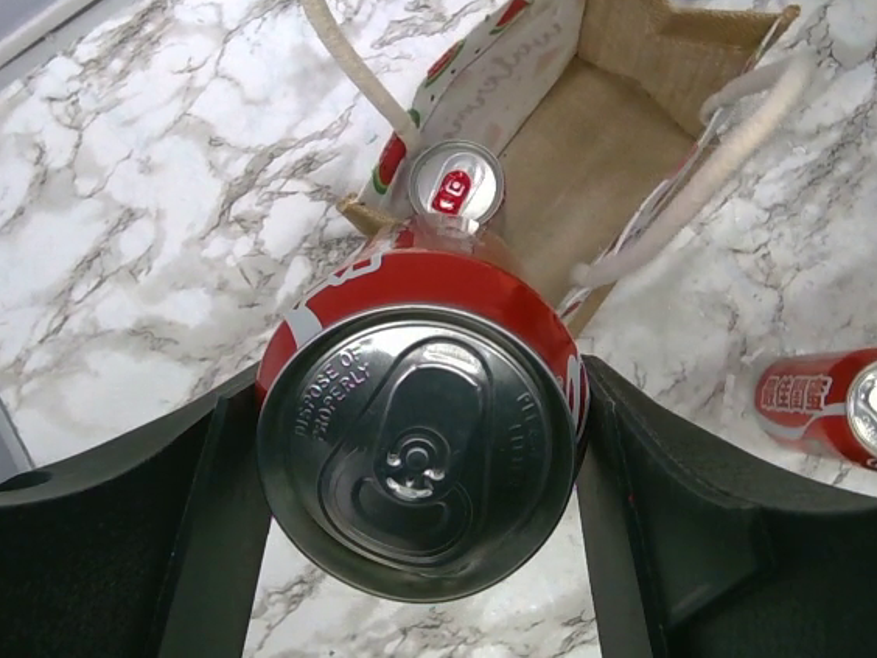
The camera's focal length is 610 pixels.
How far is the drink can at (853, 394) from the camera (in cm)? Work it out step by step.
True size ≈ 5.8 cm
Edge pixels: (838, 455), (866, 349)
Apparent size = √((866 − 838)² + (455 − 349)²) = 110 px
Depth = focal length × true size / apparent size = 610 × 5.8 / 110 = 32.2 cm
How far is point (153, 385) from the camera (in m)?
0.462
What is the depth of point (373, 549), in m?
0.108
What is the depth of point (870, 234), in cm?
43.1
